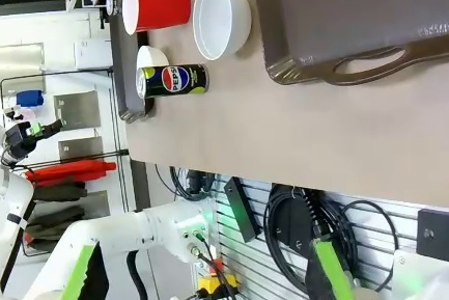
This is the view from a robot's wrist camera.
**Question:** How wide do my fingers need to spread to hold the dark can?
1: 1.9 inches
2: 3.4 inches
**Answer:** 1

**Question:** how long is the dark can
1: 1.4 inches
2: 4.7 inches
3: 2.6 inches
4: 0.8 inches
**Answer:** 2

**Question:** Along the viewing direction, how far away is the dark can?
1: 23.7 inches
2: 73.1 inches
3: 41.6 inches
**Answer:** 1

